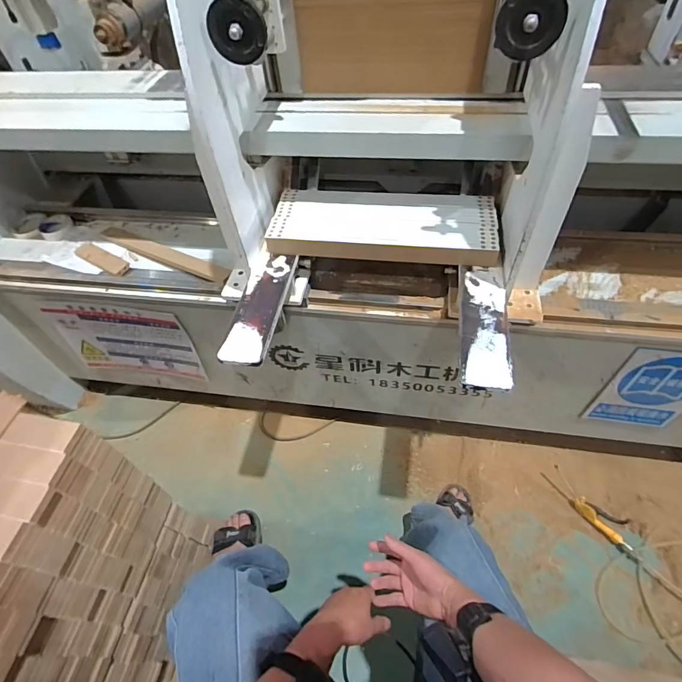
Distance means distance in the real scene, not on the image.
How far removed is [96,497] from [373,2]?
2.819ft

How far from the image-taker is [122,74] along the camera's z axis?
0.895 metres

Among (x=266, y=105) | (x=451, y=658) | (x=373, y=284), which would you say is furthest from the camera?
(x=373, y=284)

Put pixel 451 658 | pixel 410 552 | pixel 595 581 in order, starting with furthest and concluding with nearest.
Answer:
1. pixel 595 581
2. pixel 410 552
3. pixel 451 658

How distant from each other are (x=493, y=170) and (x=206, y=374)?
0.880 meters

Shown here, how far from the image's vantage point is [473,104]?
0.743 m

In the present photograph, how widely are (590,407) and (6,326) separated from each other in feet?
4.924

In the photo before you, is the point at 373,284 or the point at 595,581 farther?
the point at 595,581

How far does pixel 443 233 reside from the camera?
30.17 inches

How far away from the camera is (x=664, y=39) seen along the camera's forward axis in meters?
0.991

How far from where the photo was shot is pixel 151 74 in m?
0.904

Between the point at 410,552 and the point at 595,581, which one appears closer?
the point at 410,552

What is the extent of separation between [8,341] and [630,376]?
59.83 inches

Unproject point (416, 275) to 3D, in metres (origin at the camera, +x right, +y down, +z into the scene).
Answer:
(0.166, -0.144, 0.926)

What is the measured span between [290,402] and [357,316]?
1.511ft

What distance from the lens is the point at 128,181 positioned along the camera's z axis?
1.240 m

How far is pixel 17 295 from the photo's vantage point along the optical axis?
1.032 m

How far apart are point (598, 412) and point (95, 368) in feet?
4.557

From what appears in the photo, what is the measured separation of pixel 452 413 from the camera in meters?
1.153

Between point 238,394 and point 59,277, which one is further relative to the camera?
point 238,394

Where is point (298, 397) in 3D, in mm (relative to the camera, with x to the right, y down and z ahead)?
(-122, 159, 1201)

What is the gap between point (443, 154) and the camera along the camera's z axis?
727 millimetres

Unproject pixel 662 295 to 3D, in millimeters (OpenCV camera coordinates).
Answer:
(642, -91, 846)
